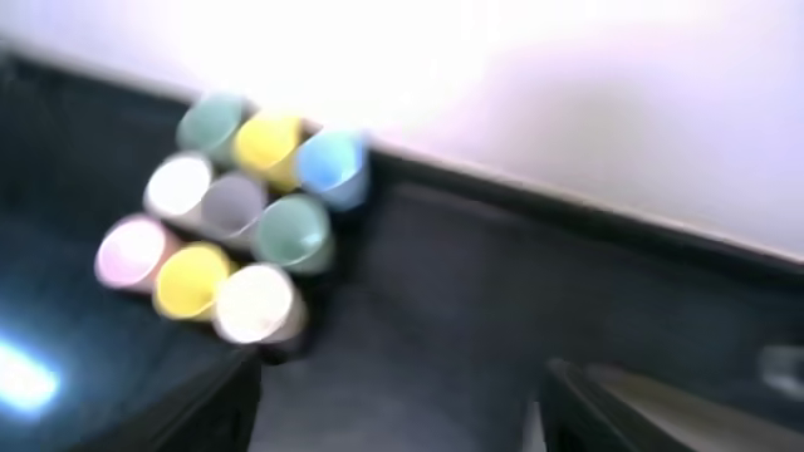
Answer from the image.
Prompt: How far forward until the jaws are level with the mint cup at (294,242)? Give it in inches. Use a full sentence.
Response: The forward offset of the mint cup at (294,242) from the gripper's fingertips along the gripper's pointing direction is 12.3 in.

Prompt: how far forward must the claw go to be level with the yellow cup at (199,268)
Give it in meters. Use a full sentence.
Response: Projected onto the approach axis, the distance from the fingertips to the yellow cup at (199,268) comes to 0.281 m.

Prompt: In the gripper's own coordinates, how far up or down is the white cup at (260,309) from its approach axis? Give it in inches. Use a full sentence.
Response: The TCP, moving up or down in the gripper's frame to center on the white cup at (260,309), needs to go 7.1 in down.

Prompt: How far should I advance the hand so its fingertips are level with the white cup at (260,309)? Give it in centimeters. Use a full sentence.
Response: Along the tool axis, the white cup at (260,309) sits beyond the tool tip by 24.3 cm.

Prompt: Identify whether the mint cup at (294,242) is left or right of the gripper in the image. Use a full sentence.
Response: In the photo, the mint cup at (294,242) is found to the left of the gripper.

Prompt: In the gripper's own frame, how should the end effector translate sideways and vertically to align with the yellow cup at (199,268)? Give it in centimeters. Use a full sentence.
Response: The alignment correction needed for the yellow cup at (199,268) in the gripper's frame is 21.3 cm left and 15.9 cm down.

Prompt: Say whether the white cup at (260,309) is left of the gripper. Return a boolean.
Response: true

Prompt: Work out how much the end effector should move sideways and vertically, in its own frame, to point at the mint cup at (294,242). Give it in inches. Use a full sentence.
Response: The in-plane displacement from the gripper axis to the mint cup at (294,242) amounts to 4.7 in left and 5.8 in down.

